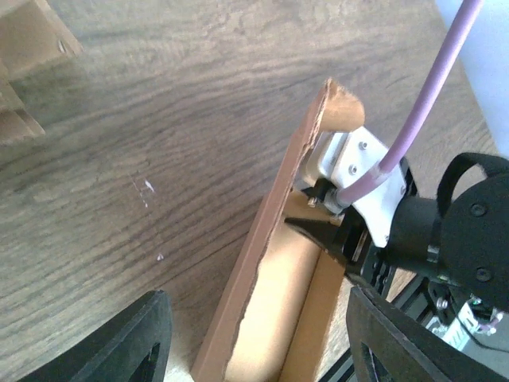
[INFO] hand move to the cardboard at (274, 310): right by 0.7 in, down by 6.7 in, forward by 6.5 in
